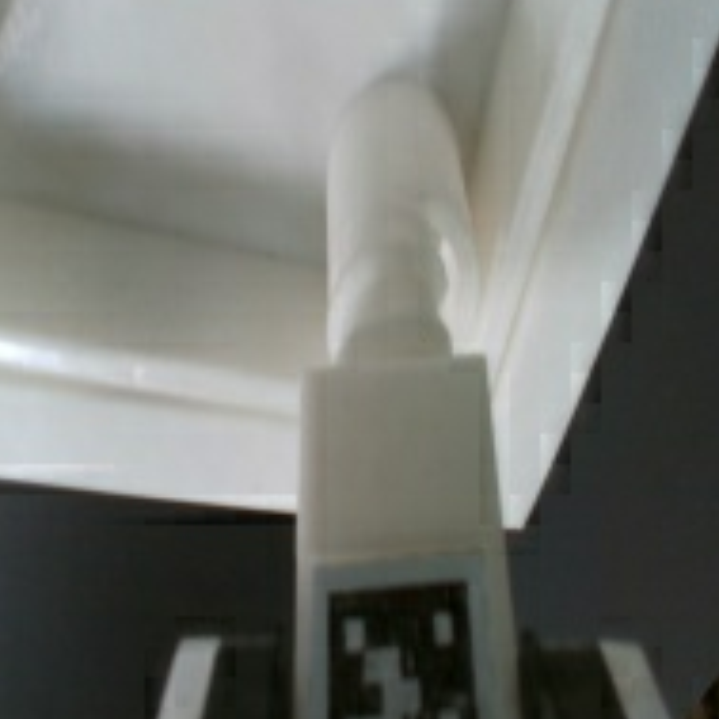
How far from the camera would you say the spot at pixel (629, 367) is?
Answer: 7.4 inches
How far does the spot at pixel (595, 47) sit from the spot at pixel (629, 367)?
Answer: 3.8 inches
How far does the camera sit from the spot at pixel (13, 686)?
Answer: 9.6 inches
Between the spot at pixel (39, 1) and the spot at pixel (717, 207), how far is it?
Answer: 6.7 inches
